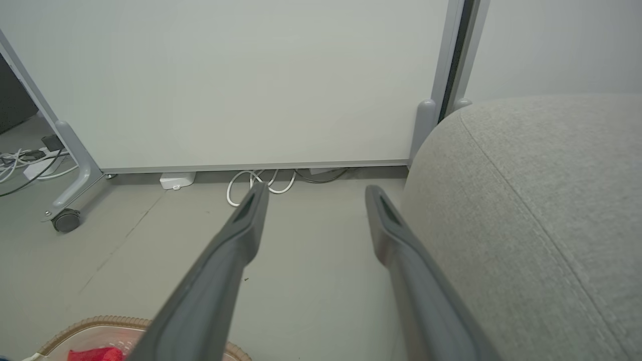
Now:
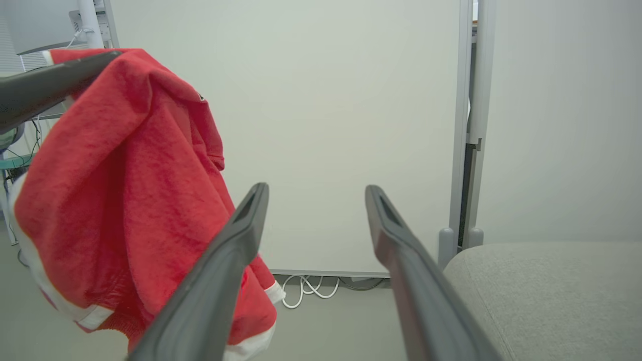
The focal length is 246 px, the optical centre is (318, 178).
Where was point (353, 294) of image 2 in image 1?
[312, 187]
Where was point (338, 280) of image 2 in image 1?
[294, 172]
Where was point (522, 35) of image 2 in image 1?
out of view
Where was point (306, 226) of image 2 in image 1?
[245, 105]
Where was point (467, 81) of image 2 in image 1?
out of view
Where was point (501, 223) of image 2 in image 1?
[496, 91]
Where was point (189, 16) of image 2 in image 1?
out of view
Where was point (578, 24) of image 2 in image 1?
out of view
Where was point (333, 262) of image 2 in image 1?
[285, 152]
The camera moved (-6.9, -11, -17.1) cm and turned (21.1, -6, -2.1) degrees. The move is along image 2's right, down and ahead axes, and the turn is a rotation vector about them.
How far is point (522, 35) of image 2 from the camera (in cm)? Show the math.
In image 1: out of view, so can't triangulate
Estimated depth: about 54.4 cm
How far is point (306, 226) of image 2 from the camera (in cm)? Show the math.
In image 1: (245, 105)
Lens distortion: small
Corrected for the turn = (245, 105) rotated by (-21.1, 6, 2.1) degrees = (276, 196)
Shift in x = 276 - 306 = -30 px
Pixels from centre = 276 - 318 = -42 px
Depth = (focal length * move right - pixels from centre * move ahead) / shift = (246 * (-6.9) - (-42) * (-17.1)) / (-30) = (-1697.4 - 718.2) / (-30) = -2415.6 / (-30) = 80.5 cm
